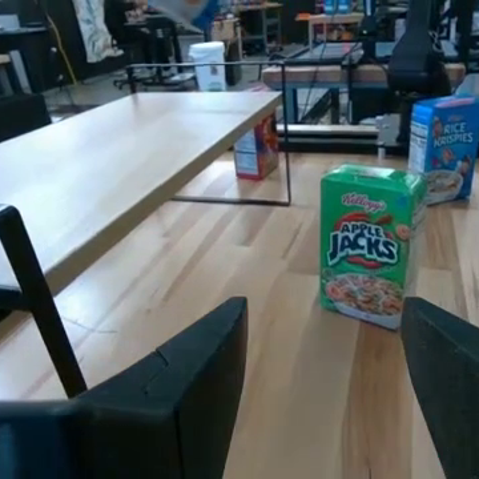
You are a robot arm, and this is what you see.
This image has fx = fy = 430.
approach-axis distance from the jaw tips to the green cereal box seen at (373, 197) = 0.203 metres.
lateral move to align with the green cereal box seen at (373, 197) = 0.047 metres right.
